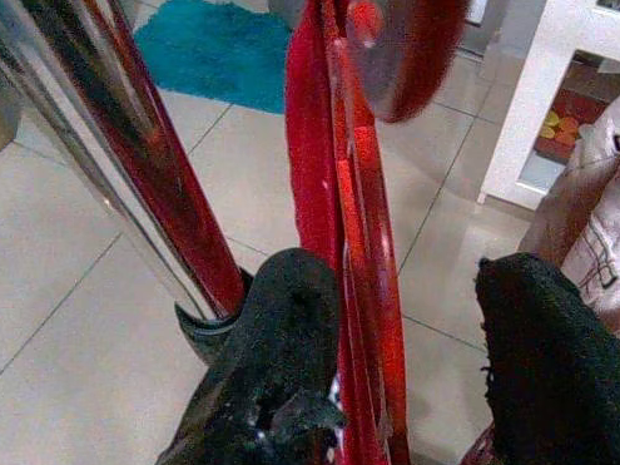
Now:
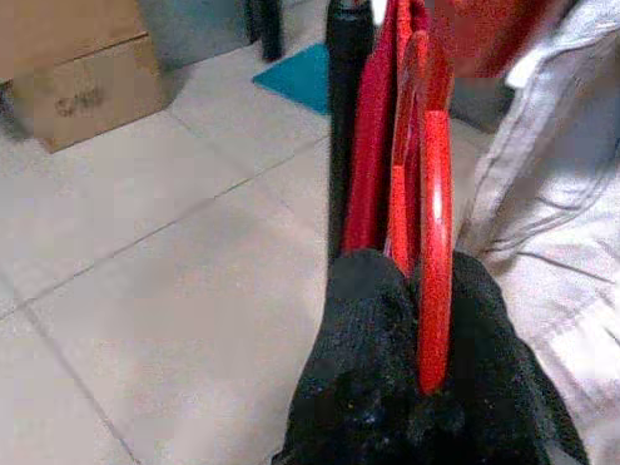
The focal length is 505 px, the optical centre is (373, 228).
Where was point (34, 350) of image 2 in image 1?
out of view
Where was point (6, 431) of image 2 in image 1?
out of view
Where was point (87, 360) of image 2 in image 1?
out of view
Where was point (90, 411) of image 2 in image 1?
out of view
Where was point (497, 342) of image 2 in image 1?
on the gripper
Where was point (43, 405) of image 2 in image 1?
out of view
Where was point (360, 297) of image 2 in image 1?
on the gripper
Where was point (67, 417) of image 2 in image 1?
out of view
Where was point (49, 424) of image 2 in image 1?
out of view
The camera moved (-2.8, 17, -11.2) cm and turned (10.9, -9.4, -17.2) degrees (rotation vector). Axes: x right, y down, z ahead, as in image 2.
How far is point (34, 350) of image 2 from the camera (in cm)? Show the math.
Same point in image 1: out of view, so can't triangulate
Depth by eye ~ 86.4 cm
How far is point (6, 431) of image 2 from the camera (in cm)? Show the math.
Same point in image 1: out of view, so can't triangulate
Depth by eye ~ 78.6 cm
